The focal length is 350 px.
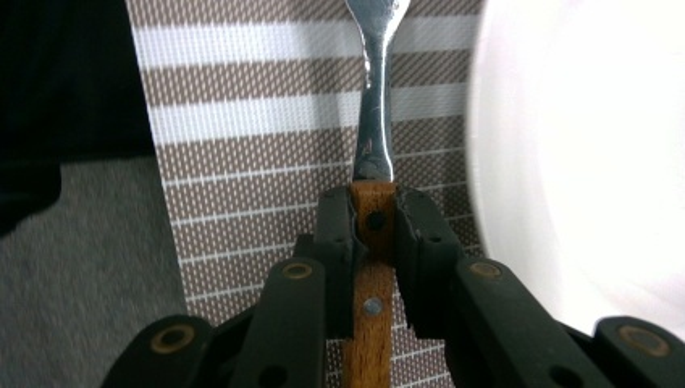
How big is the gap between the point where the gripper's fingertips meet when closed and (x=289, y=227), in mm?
27

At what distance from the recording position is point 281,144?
11.2cm

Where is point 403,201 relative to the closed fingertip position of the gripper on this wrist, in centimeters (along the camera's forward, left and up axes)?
(-2.6, -0.6, 0.5)

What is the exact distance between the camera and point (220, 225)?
0.368ft

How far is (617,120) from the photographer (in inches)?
5.27

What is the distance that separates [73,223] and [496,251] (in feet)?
2.505

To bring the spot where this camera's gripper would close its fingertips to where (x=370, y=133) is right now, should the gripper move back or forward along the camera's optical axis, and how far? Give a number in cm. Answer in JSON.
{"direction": "back", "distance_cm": 2.1}

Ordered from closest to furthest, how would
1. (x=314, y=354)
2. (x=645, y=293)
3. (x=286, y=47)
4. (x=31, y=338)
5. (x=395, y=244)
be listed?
(x=314, y=354)
(x=395, y=244)
(x=286, y=47)
(x=645, y=293)
(x=31, y=338)

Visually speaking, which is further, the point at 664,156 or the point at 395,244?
the point at 664,156

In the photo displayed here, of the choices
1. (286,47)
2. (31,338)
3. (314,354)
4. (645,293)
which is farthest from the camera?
(31,338)

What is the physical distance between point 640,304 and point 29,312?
2.880 ft

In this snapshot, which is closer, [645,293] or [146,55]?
[146,55]

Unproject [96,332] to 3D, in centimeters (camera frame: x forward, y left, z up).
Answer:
(67.5, 47.6, -26.9)

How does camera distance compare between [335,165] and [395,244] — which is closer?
[395,244]

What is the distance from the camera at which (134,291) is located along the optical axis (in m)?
0.679

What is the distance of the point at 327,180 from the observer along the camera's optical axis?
117 mm

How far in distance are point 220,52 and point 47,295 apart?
0.779m

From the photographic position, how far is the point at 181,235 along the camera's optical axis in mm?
111

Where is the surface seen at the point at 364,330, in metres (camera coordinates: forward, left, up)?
(0.091, -0.006, -0.036)

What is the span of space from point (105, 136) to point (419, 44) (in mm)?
208

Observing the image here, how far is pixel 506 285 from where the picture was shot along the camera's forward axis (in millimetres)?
64

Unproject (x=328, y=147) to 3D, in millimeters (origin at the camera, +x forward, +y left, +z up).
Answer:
(116, 4, 15)

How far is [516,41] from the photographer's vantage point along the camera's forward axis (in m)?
0.092

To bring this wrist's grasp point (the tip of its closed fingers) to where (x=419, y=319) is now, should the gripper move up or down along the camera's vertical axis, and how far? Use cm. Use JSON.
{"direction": "down", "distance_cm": 2.0}

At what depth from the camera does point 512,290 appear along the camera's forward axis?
63 mm

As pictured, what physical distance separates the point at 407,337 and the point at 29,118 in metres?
0.232

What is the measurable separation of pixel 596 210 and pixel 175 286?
2.382 ft
